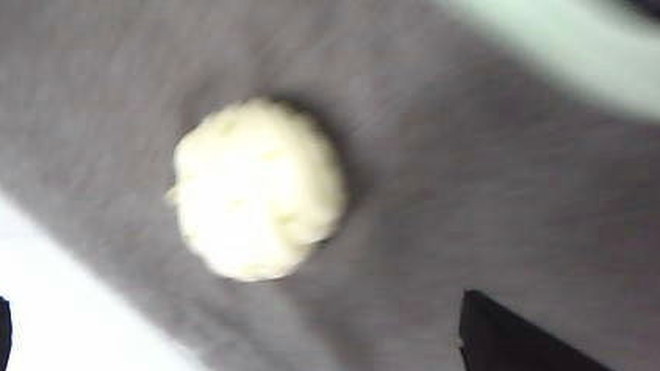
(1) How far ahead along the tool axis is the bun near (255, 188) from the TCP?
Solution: 0.086 m
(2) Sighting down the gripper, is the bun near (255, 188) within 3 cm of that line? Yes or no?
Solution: yes
